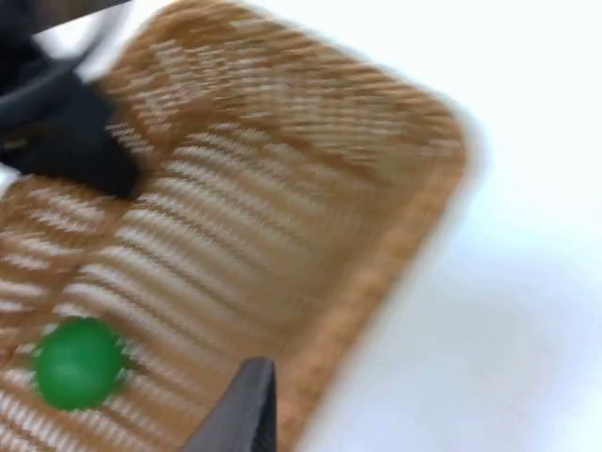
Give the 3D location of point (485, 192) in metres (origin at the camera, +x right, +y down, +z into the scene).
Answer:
(0.162, -0.043, 0.501)

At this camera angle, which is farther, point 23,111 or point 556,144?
point 556,144

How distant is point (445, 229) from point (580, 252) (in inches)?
4.34

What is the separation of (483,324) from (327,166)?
17.7 cm

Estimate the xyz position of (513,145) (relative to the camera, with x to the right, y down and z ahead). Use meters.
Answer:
(0.193, -0.088, 0.522)

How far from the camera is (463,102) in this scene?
1.784 ft

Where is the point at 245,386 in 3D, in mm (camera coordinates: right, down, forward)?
(-9, 25, 99)

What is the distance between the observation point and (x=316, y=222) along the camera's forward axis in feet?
1.491

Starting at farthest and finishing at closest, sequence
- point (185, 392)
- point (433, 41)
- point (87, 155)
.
point (433, 41)
point (185, 392)
point (87, 155)

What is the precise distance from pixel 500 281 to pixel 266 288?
0.623 feet

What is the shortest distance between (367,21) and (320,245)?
27.5cm

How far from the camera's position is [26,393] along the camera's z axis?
1.367 feet

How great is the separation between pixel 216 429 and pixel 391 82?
336mm

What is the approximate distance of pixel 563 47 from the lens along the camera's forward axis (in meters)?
0.571

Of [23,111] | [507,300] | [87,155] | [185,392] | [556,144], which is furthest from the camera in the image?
[556,144]

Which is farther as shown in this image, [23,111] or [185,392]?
[185,392]

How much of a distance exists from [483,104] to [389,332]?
9.57 inches

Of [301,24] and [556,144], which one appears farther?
[301,24]

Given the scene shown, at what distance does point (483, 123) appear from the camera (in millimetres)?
533

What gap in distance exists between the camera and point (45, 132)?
303 mm

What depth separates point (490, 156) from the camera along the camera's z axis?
1.696 feet

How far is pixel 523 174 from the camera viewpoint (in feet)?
1.669

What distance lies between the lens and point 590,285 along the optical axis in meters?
0.463
